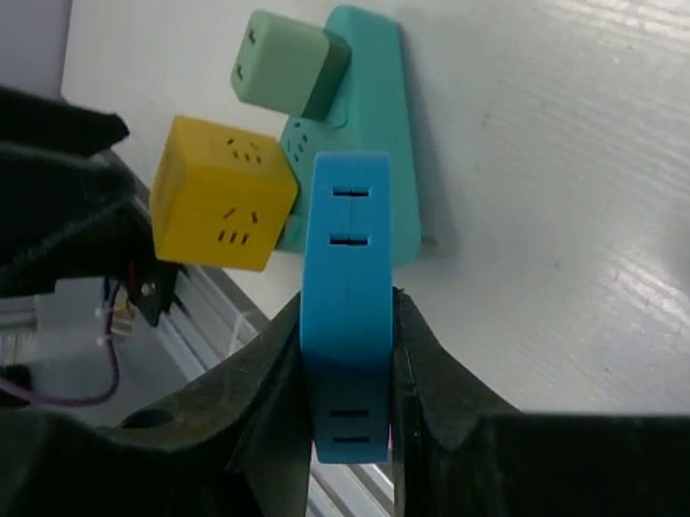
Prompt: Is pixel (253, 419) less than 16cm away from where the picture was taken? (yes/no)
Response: yes

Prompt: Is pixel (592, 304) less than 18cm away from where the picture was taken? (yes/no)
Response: no

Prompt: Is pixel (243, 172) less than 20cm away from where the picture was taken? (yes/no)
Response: no

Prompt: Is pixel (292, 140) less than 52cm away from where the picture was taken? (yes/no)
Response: yes

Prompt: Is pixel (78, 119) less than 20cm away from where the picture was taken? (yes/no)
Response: no

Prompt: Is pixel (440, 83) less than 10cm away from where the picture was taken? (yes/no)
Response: no

